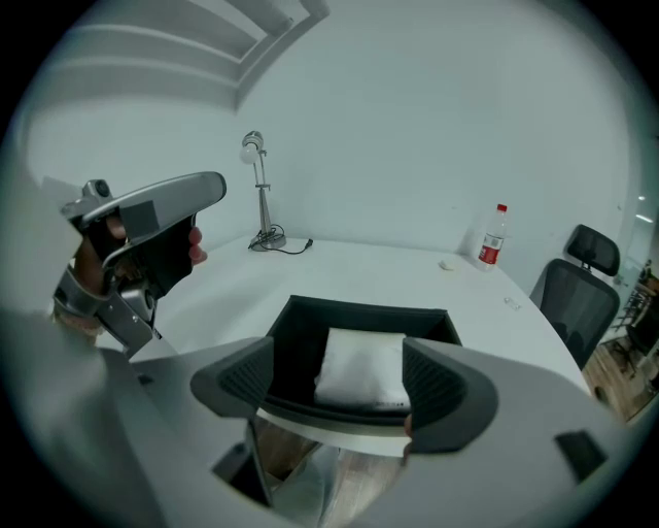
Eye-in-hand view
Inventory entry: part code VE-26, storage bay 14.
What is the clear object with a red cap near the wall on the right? A plastic bottle
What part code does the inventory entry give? The part code is VE-26.
I'd like the distance from the camera to the table near column 350, row 270. Answer in m. Leave out the unit. 0.442
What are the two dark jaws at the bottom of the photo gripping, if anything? Nothing, the jaws are open
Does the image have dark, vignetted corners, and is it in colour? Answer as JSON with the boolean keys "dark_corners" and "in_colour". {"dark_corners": true, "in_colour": true}
I'd like to know how much farther pixel column 439, row 168 is than pixel column 236, row 392 from where the camera is. Answer in m. Leave out the unit. 0.378
Along the viewing direction, how far away is the container near column 360, row 307, in m? Leave out the unit. 0.180
